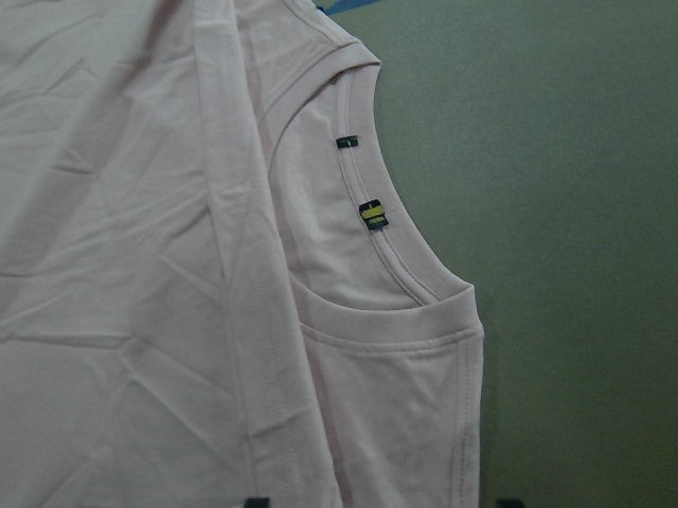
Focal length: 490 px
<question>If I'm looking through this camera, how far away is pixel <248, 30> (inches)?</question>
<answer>12.9 inches.</answer>
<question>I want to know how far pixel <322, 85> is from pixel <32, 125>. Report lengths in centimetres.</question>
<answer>19.5 centimetres.</answer>
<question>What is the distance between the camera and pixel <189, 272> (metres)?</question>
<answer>0.267 metres.</answer>
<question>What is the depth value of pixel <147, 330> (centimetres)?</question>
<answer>25.8 centimetres.</answer>
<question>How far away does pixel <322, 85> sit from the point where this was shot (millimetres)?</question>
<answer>300 millimetres.</answer>
